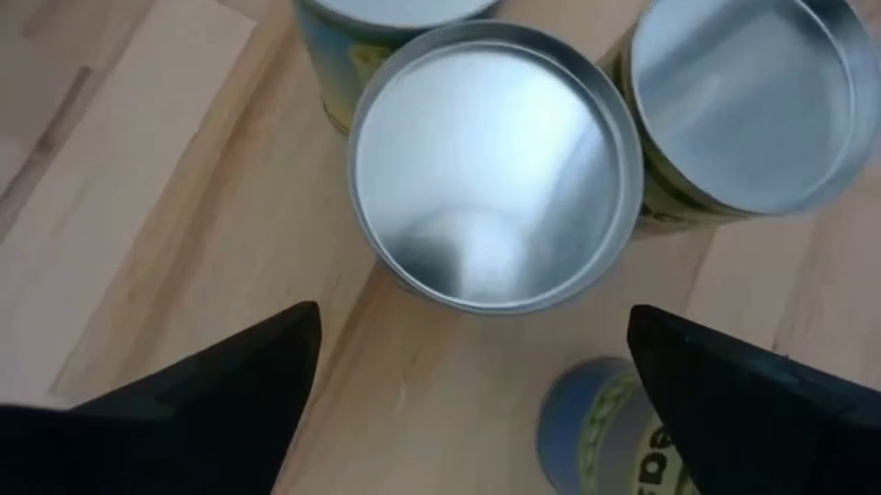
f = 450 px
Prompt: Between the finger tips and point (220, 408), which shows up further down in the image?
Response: In the image, point (220, 408) appears further down.

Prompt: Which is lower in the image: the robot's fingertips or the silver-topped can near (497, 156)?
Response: The robot's fingertips are lower in the image.

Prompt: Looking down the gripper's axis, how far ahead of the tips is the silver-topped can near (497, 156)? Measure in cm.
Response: Looks like 0.9 cm.

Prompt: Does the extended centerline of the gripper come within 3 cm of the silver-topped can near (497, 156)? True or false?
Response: false

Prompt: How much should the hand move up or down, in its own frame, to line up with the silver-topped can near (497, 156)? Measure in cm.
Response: Shift 4.1 cm up.

